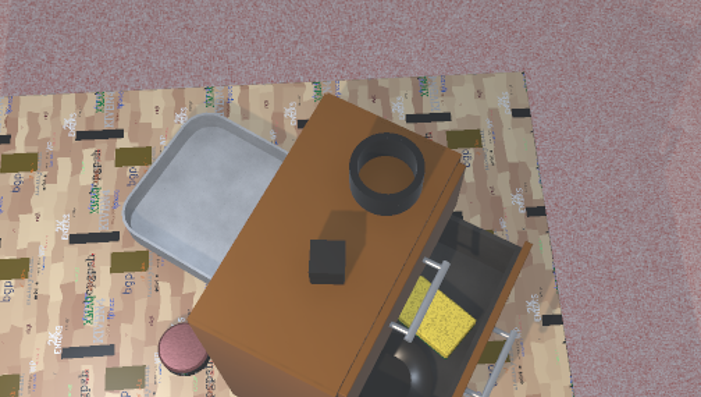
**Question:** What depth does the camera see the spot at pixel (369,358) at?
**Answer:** 1.14 metres.

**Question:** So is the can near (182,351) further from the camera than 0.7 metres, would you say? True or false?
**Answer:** True.

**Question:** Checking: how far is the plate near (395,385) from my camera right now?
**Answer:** 1.37 metres.

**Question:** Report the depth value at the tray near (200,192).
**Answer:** 1.67 metres.

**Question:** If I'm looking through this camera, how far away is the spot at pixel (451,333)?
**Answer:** 1.38 metres.

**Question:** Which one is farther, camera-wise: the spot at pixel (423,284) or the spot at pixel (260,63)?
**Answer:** The spot at pixel (260,63).

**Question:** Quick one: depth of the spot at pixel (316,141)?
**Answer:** 1.22 metres.

